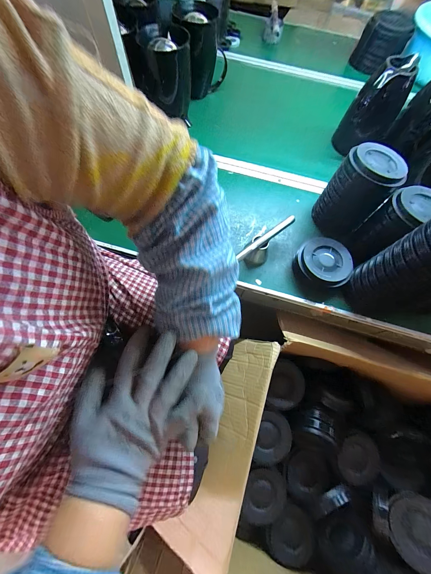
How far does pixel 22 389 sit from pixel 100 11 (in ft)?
2.059

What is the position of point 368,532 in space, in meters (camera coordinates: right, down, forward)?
(0.337, 0.540, 0.496)

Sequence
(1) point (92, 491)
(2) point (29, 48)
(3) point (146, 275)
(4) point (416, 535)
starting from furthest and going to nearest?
1. (4) point (416, 535)
2. (3) point (146, 275)
3. (1) point (92, 491)
4. (2) point (29, 48)

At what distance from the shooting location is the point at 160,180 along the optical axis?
0.197 m

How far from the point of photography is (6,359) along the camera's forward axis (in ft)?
0.503

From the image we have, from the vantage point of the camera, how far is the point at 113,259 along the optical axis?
423 millimetres

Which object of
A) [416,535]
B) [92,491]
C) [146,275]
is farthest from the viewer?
[416,535]

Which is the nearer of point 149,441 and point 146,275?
point 149,441

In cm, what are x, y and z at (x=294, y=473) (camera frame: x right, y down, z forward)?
(20.3, 47.9, 57.9)

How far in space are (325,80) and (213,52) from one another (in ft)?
1.492

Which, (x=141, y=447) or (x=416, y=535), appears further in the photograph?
(x=416, y=535)

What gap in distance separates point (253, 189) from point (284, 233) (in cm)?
16.2

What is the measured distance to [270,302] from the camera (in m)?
0.641

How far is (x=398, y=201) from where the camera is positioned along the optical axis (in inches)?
18.84

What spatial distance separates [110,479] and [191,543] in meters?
0.348

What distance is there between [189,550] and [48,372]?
450 millimetres

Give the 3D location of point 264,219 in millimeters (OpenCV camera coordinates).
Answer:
(129, -175, 590)

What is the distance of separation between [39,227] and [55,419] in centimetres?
18.7

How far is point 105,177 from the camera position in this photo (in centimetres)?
17.3

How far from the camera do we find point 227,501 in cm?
39.8

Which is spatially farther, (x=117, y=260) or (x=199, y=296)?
(x=117, y=260)

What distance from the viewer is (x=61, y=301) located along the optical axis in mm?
210

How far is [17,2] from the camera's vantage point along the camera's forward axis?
0.119 meters
